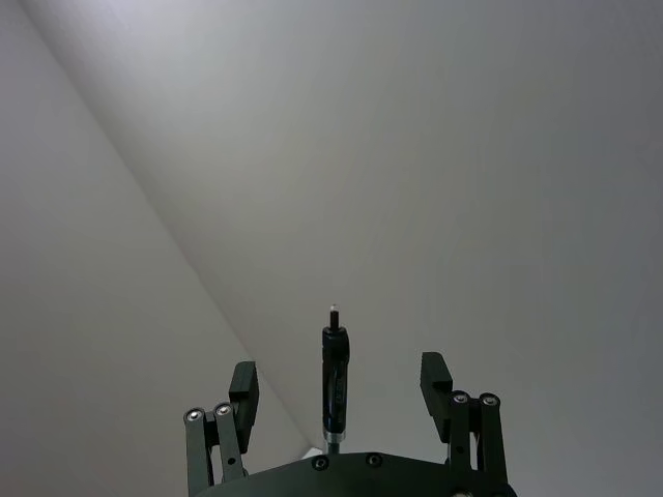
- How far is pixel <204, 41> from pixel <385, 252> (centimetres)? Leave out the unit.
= 33.2
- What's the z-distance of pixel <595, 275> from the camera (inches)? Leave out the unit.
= 13.3
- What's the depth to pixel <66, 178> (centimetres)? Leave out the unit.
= 70.3
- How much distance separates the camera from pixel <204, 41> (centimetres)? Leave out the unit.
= 48.6
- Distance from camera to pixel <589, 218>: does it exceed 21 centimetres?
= yes
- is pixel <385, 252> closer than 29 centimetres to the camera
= no
